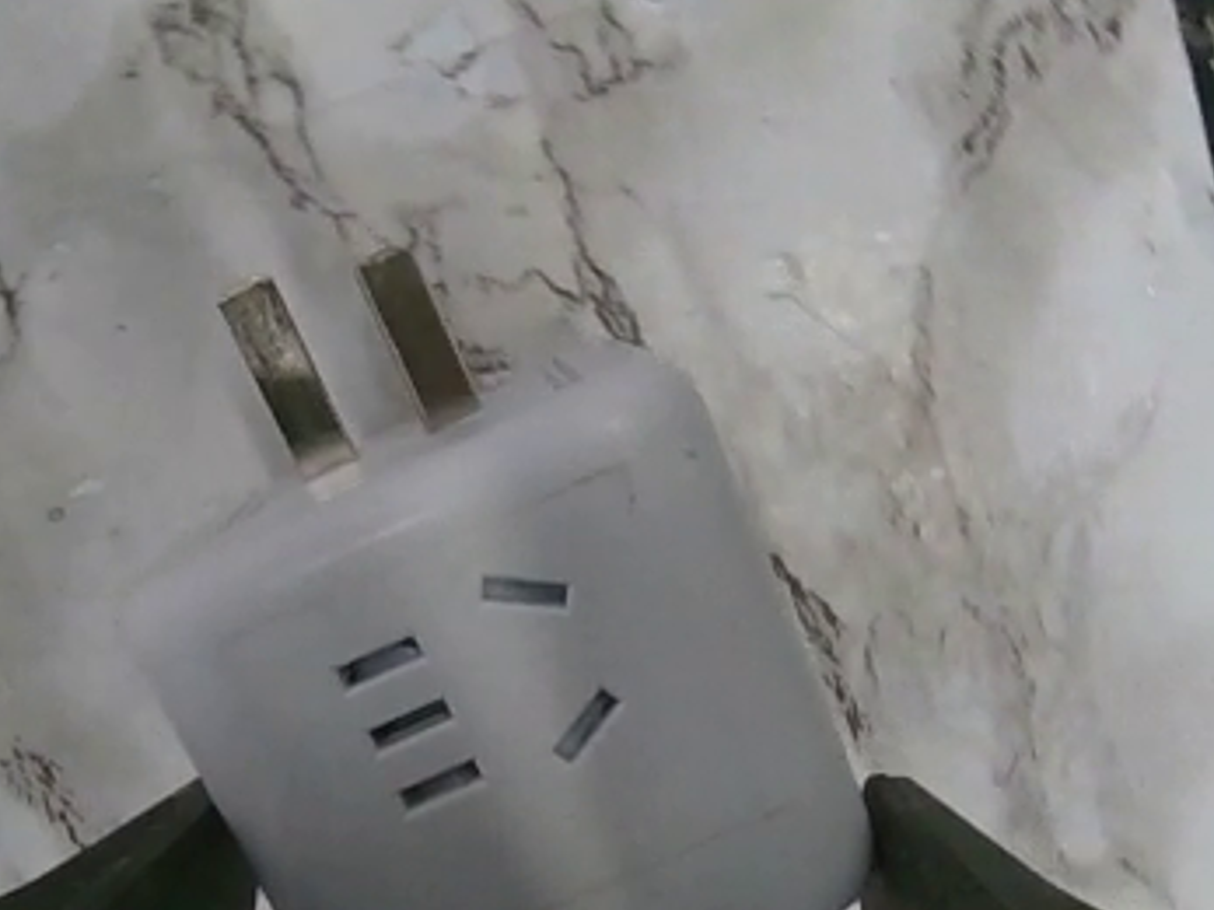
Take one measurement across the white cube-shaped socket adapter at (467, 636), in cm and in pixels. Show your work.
True size ≈ 5.4 cm
Opposite edges: (191, 755), (747, 516)
Size in pixels = sqrt((747 - 191)^2 + (755 - 516)^2) = 605 px
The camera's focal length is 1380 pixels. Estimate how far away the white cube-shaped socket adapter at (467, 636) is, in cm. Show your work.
Depth = focal length * true size / size in pixels = 1380 * 5.4 / 605 = 12.3 cm
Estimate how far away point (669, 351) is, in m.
0.174
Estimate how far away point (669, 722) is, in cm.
12.5
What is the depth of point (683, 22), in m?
0.164
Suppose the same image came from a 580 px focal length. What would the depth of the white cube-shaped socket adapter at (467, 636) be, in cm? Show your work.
Depth = focal length * true size / size in pixels = 580 * 5.4 / 605 = 5.2 cm
